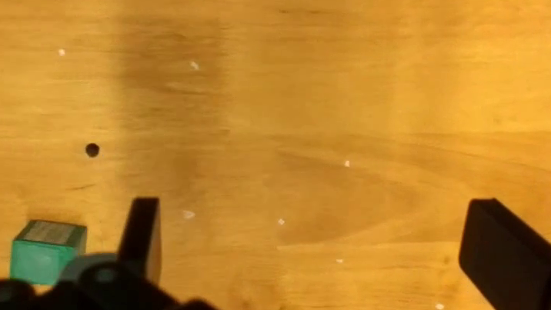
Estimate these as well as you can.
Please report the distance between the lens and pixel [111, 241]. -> Pixel [111, 241] has a depth from the camera of 37.5cm.
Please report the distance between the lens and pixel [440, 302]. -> Pixel [440, 302] has a depth from the camera of 41.0cm.
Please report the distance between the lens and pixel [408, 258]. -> Pixel [408, 258] has a depth from the camera of 40.2cm.
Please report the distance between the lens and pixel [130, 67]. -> Pixel [130, 67] has a depth from the camera of 35.7cm.
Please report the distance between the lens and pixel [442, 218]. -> Pixel [442, 218] has a depth from the camera of 40.0cm.
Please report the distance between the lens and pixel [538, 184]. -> Pixel [538, 184] has a depth from the camera of 40.4cm.
